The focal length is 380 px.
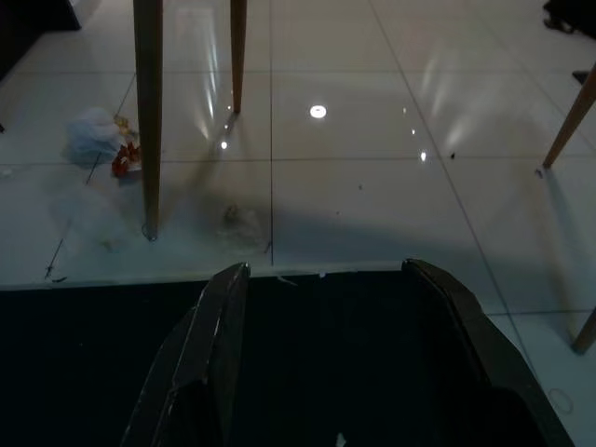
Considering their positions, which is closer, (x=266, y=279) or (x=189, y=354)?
(x=189, y=354)

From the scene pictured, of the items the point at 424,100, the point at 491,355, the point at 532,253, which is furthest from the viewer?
the point at 424,100

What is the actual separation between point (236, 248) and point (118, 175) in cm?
44.0

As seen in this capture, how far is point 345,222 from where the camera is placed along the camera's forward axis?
0.99 meters

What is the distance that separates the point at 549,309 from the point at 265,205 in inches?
28.20

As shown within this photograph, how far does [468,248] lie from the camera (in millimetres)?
941

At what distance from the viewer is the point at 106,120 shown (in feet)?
3.78

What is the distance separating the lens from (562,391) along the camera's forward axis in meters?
0.74

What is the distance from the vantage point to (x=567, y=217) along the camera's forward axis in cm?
101.6

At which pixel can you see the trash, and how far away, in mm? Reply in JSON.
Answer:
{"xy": [101, 139], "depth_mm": 1127}

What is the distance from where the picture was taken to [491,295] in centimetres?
86.3

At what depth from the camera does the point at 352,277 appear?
862 millimetres

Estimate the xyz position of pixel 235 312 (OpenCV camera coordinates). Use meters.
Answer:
(-0.015, 0.022, 0.088)

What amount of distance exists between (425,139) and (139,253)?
91.9 centimetres

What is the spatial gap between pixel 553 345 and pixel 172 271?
0.85 meters

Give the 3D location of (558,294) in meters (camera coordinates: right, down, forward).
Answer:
(0.599, 0.176, 0.871)

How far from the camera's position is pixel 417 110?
4.355 ft

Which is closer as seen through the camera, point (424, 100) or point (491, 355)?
point (491, 355)

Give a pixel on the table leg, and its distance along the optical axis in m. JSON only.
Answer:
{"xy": [147, 112], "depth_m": 0.708}
